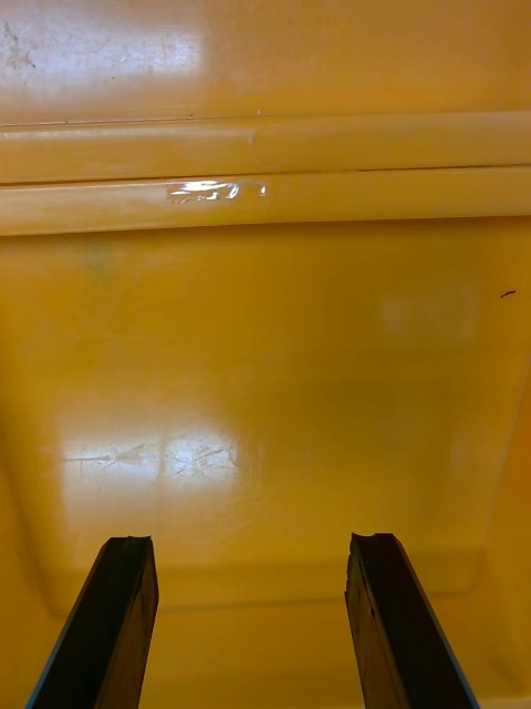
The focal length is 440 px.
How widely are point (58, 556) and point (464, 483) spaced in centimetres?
26.3

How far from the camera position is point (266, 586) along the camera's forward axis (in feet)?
0.97

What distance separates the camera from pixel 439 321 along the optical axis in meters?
0.23

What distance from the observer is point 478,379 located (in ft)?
0.79

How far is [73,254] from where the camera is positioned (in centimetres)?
20.4

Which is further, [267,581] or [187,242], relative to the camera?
[267,581]

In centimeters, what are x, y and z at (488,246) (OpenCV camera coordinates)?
(11.4, -4.7, 21.0)

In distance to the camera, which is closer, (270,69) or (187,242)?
(270,69)

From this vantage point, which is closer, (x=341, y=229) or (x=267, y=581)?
(x=341, y=229)

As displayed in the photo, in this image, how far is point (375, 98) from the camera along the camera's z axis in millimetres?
183

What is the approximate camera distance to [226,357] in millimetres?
228

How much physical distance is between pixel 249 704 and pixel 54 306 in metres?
0.26

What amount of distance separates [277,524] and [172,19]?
0.27 m

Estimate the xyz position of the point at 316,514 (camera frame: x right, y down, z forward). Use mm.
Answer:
(39, 107, 273)

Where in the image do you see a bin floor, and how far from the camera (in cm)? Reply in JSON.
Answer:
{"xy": [266, 332], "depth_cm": 22.3}

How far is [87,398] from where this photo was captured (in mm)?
235

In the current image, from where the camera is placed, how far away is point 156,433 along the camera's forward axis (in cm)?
24.5

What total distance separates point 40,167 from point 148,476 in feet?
0.60
